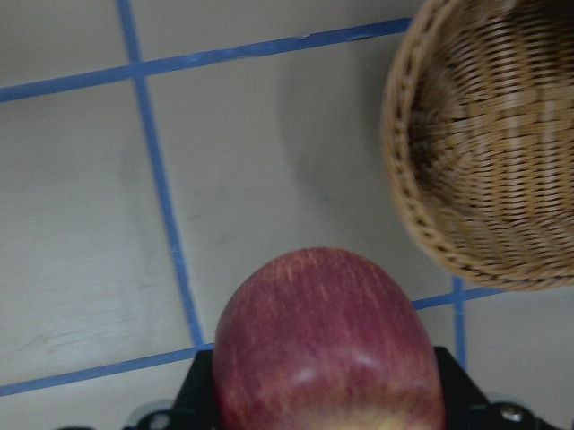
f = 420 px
At what distance from the camera does the surface at (395, 44) appear?
a. 0.325 meters
b. 0.676 meters
a
is the surface at (133, 287) further away than 0.2 meters from cam
a. No
b. Yes
b
Check whether the distance from the camera to the surface at (207, 30) is below 0.6 meters.
a. Yes
b. No
a
